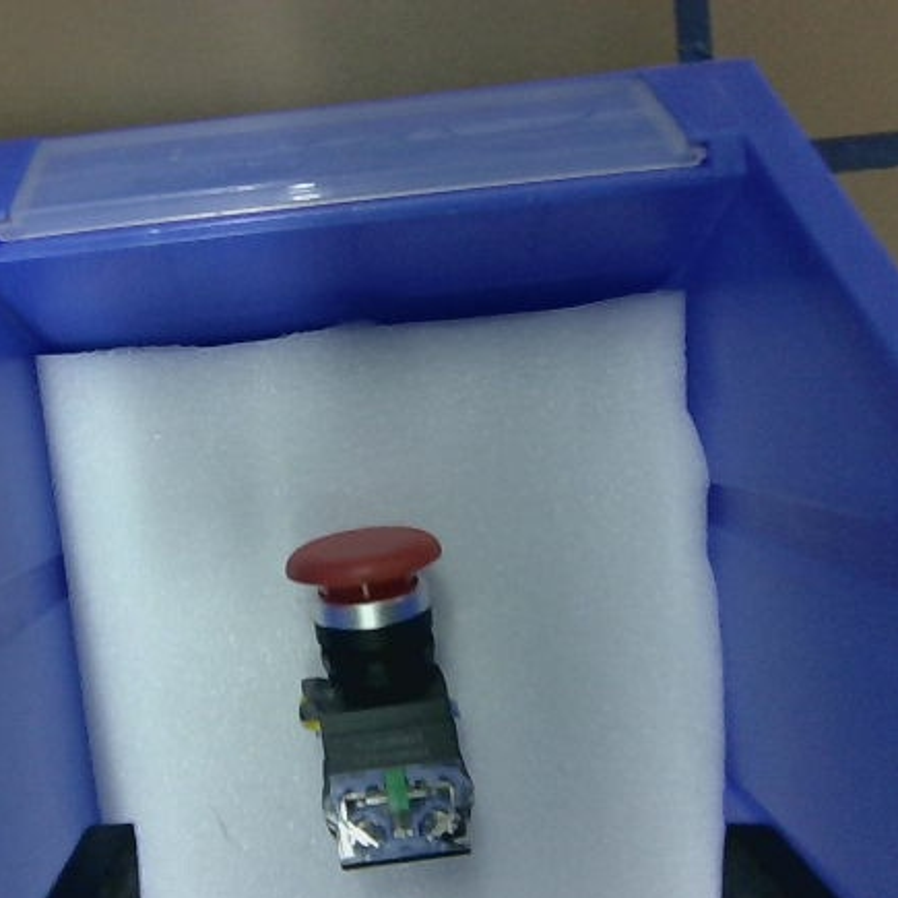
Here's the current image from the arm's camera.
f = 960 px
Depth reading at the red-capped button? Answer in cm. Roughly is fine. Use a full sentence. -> The red-capped button sits 22 centimeters from the camera.
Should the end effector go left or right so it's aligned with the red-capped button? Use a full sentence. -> The red-capped button is positioned to the gripper's left.
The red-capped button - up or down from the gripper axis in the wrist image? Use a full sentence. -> In the camera picture, the vertical way to aim at the red-capped button is up.
